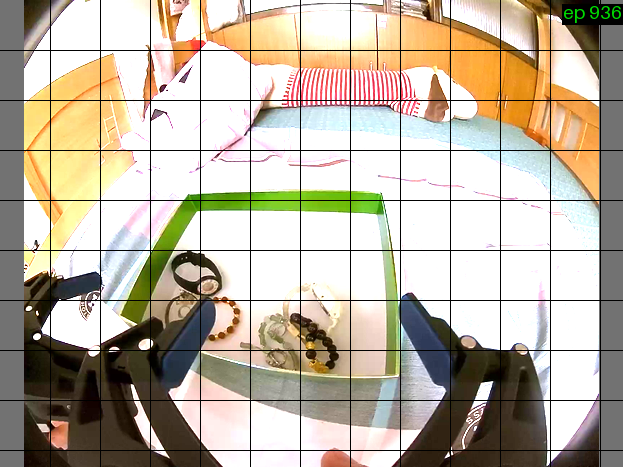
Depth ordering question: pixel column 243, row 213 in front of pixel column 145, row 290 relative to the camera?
no
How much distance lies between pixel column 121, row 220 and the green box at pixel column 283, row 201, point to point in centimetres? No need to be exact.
44 centimeters
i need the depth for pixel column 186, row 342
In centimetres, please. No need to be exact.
7 centimeters
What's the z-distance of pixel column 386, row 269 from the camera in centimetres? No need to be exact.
21 centimeters
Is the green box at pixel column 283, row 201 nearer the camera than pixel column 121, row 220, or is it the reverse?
the green box at pixel column 283, row 201
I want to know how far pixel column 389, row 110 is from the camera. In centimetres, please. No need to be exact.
73 centimeters
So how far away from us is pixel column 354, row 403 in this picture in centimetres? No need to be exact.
17 centimeters
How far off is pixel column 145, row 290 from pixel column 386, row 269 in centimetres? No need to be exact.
28 centimeters
